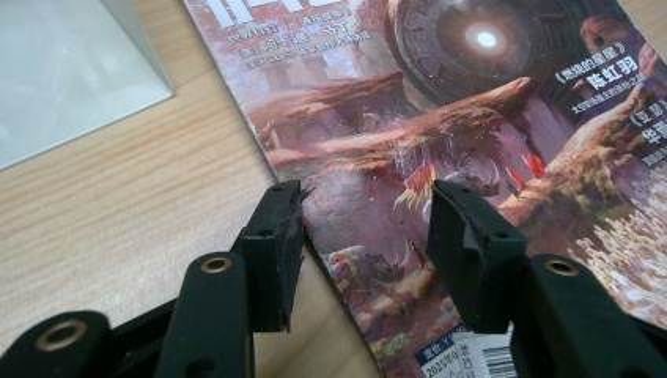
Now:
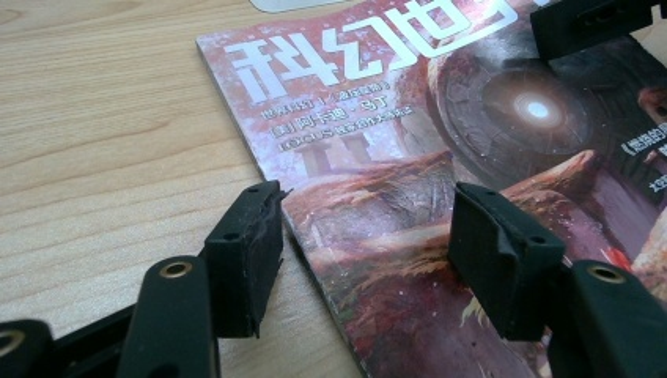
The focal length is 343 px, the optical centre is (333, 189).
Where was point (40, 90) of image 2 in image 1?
out of view
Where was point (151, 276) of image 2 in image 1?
on the gripper
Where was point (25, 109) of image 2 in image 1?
out of view
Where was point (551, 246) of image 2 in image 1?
on the gripper
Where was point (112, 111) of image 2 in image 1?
out of view
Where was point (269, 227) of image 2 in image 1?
on the gripper
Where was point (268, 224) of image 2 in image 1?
on the gripper
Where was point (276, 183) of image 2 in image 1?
on the gripper
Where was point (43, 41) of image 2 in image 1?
out of view
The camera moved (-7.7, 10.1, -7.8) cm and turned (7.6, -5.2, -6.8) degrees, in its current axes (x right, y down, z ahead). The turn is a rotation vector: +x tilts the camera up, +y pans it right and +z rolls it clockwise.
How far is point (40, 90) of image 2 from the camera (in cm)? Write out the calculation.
Match in image 1: out of view, so can't triangulate
Depth by eye ≈ 13.4 cm
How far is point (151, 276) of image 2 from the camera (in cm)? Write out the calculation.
Match in image 1: it moves with the camera, so can't triangulate
Depth by eye ≈ 6.2 cm
